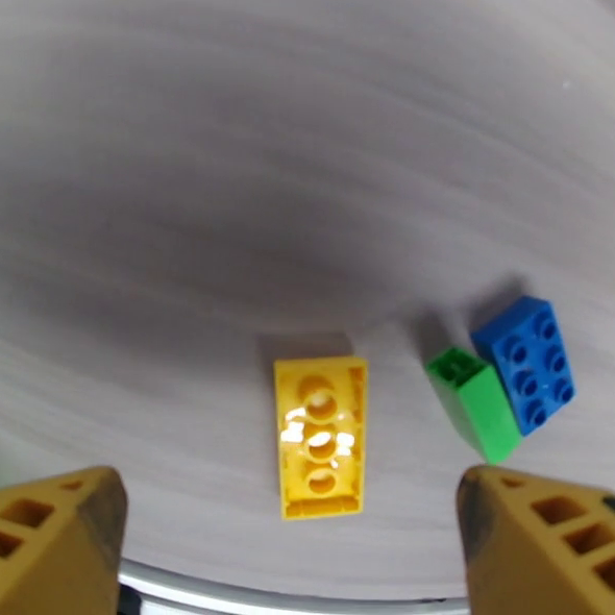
Consider two statements: the yellow lego at (x=321, y=392) is to the right of the green lego at (x=466, y=382), and the yellow lego at (x=321, y=392) is to the left of the green lego at (x=466, y=382). Which statement fails, the second claim or the first claim?
the first claim
Does moving the yellow lego at (x=321, y=392) a short way to the right in the image take it farther from the blue lego at (x=521, y=342)?
no
